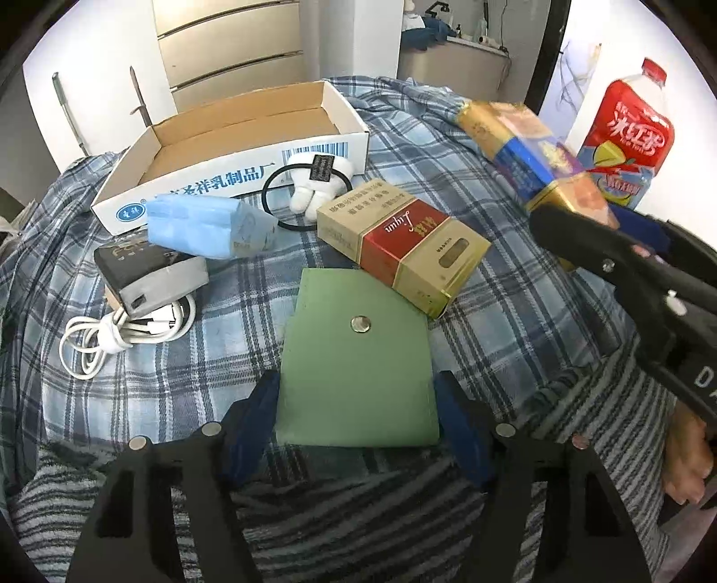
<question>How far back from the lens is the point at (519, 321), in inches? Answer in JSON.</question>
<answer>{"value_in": 5.6}</answer>
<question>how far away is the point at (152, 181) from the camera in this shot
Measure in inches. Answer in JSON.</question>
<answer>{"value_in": 5.7}</answer>
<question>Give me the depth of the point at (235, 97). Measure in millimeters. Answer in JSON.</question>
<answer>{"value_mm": 242}</answer>
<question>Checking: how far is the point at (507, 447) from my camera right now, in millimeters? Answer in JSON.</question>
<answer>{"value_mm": 62}</answer>
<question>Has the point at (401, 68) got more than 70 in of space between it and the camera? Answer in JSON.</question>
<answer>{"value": false}</answer>
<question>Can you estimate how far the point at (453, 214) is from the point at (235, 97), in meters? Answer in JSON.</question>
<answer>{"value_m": 0.293}</answer>
